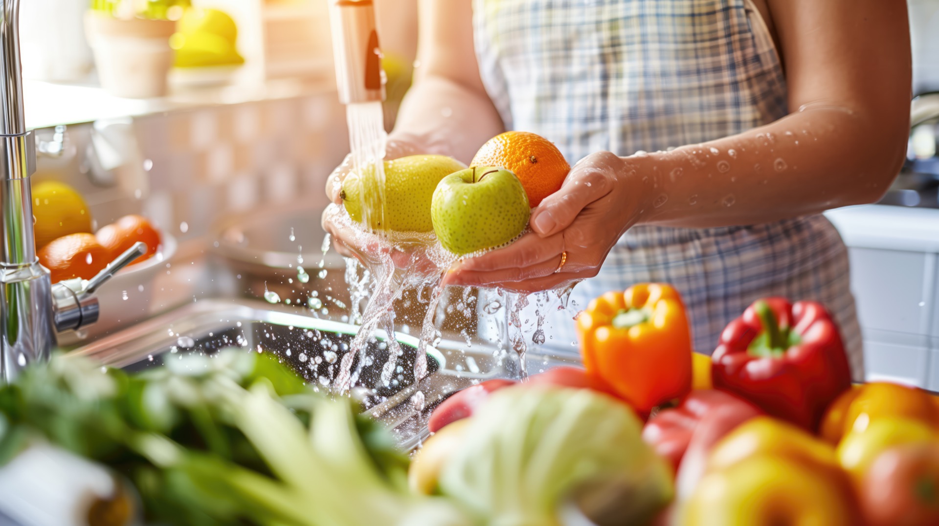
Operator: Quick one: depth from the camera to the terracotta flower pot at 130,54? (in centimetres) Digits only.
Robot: 155.7
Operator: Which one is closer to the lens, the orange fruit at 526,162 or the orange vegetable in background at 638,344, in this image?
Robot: orange vegetable in background
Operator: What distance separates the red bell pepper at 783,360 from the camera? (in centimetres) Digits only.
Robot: 77.5
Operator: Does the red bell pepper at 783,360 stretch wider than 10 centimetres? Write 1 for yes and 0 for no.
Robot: 0
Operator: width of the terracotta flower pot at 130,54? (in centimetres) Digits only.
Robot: 13.4
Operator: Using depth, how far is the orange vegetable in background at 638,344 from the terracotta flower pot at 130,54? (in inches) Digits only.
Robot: 38.0
